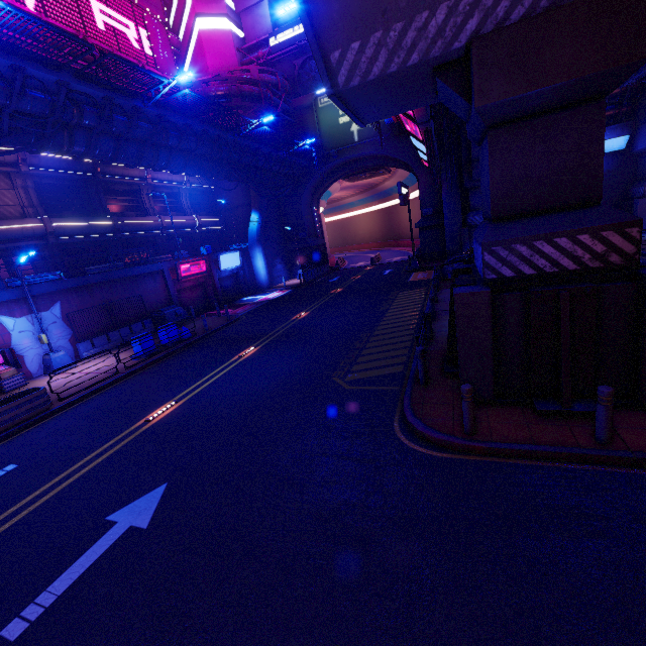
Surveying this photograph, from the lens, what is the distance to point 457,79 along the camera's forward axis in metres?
6.87

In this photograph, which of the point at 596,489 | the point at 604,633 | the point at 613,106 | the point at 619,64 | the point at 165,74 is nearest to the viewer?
the point at 604,633

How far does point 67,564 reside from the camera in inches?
219

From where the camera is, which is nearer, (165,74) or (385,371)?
(385,371)

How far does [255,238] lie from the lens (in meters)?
33.8

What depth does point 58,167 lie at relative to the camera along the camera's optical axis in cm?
2341

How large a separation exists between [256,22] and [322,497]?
46.8m

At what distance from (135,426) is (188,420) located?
1764 mm

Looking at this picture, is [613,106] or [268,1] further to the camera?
[268,1]

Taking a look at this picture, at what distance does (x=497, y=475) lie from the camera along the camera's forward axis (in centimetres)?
574

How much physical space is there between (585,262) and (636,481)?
4003 millimetres

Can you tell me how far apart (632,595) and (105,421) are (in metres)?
12.9

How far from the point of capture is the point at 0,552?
6.09m

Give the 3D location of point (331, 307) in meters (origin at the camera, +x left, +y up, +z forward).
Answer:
(-0.57, 1.04, 21.41)

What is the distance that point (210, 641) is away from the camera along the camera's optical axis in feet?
13.3

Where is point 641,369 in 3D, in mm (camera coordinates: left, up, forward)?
(-6212, -916, 6301)

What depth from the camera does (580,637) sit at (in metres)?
3.48

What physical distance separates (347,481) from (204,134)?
2219 centimetres

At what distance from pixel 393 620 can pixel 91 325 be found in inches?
852

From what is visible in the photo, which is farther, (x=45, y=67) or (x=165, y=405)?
(x=45, y=67)

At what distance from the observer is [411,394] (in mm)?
8594

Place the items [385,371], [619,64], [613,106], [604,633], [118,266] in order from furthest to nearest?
1. [613,106]
2. [118,266]
3. [385,371]
4. [619,64]
5. [604,633]

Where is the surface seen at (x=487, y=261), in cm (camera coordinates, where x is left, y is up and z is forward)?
(-362, 135, 713)
